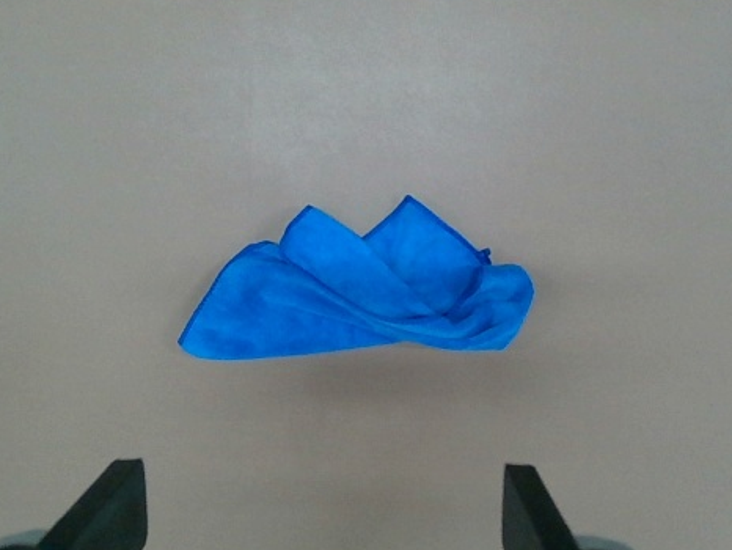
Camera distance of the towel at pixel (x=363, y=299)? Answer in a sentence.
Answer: Measured from the camera, the towel at pixel (x=363, y=299) is 55.1 cm away.
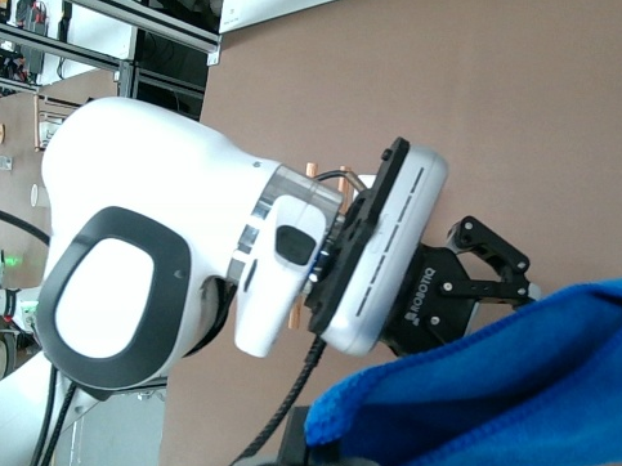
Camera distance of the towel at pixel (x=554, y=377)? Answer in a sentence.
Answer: Measured from the camera, the towel at pixel (x=554, y=377) is 17.4 cm away.
